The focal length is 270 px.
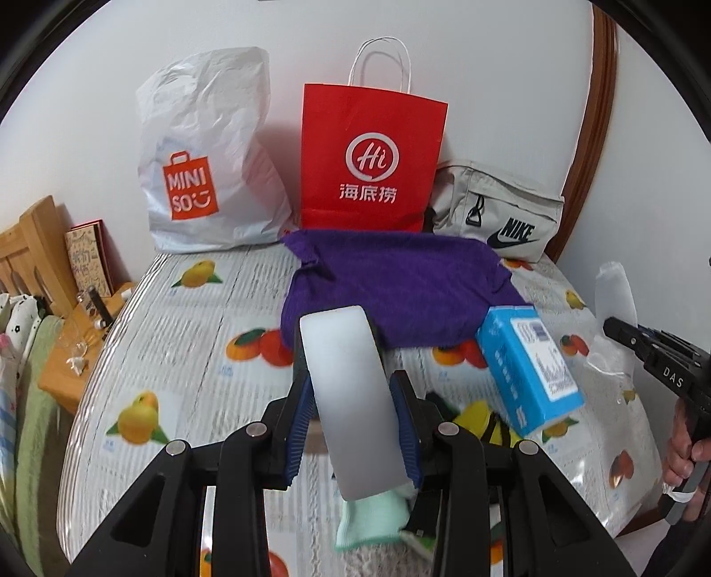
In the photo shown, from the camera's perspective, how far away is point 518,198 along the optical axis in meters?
0.450

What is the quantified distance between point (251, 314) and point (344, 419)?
0.266 m

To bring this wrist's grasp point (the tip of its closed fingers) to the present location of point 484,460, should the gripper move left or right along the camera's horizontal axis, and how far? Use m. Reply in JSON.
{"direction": "right", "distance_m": 0.036}

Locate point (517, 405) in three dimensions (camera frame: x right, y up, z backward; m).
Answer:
(0.185, -0.108, -0.249)

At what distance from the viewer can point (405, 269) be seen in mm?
432

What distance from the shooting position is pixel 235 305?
1.113 feet

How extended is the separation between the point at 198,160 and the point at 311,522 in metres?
0.425

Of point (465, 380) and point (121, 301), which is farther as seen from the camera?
point (121, 301)

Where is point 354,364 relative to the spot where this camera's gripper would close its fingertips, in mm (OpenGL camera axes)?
(2, 13, 25)

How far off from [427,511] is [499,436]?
97 millimetres

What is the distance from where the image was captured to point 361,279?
0.401 metres

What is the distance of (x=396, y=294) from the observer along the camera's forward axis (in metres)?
0.385

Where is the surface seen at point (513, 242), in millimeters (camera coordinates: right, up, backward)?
(340, 139, -487)

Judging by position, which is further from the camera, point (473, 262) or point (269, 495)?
point (473, 262)

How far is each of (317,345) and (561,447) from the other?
33.6 centimetres

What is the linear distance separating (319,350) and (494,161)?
0.651 meters

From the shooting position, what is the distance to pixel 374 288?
390 millimetres

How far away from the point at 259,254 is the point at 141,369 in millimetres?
257

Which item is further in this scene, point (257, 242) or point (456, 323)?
point (257, 242)

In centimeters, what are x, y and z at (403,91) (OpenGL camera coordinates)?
(10.2, 42.5, -40.3)

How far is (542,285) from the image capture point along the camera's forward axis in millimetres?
477

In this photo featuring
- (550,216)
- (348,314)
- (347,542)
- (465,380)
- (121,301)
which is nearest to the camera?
(348,314)

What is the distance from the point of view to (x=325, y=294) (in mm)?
351

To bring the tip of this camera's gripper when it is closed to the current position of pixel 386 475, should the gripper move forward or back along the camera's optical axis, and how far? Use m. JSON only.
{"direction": "back", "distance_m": 0.036}

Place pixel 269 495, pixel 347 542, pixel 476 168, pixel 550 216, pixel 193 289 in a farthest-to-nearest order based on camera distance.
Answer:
pixel 550 216
pixel 476 168
pixel 193 289
pixel 269 495
pixel 347 542

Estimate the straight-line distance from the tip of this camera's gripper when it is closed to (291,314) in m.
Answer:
0.164

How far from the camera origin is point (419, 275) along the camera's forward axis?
424 millimetres
